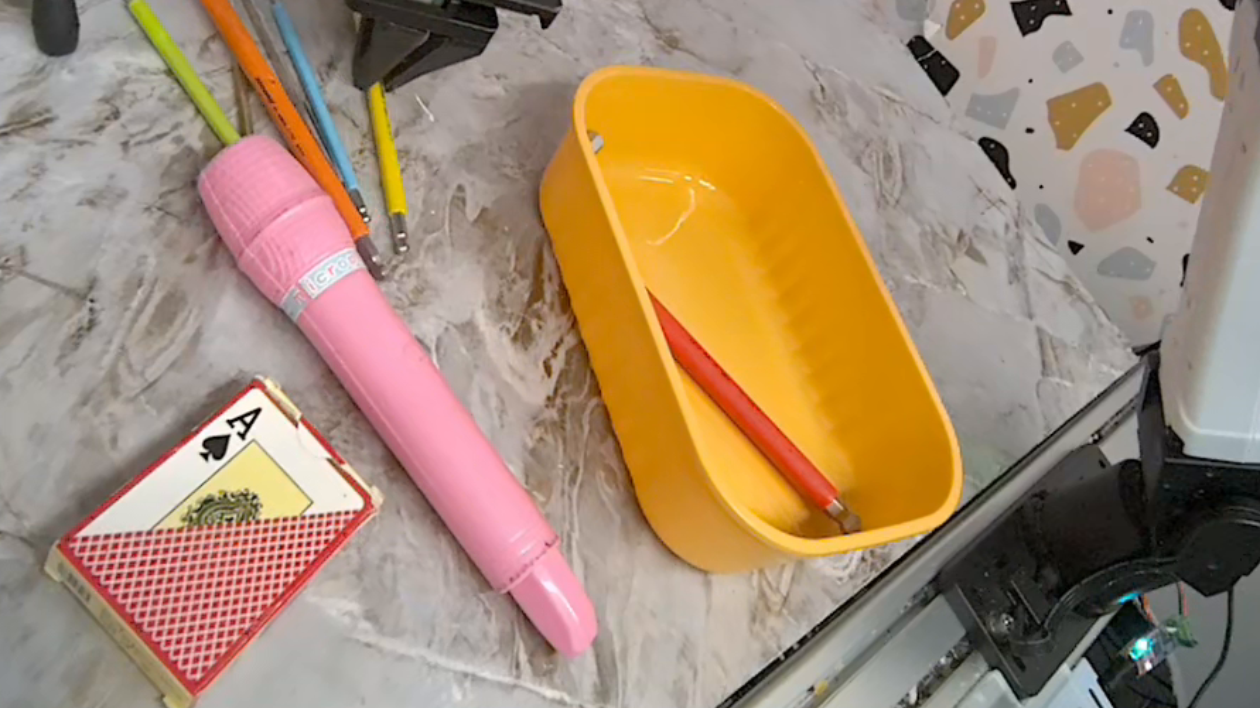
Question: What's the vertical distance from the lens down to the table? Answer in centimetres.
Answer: 34.1

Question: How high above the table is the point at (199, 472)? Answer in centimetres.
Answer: 2.0

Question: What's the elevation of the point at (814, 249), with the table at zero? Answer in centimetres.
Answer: 3.5

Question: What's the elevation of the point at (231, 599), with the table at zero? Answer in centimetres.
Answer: 2.1

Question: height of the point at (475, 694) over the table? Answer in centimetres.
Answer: 0.0

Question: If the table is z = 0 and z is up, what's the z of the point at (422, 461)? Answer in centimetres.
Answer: 2.1

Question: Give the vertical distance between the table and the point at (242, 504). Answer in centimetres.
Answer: 2.0

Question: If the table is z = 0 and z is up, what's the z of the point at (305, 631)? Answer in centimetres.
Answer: 0.0

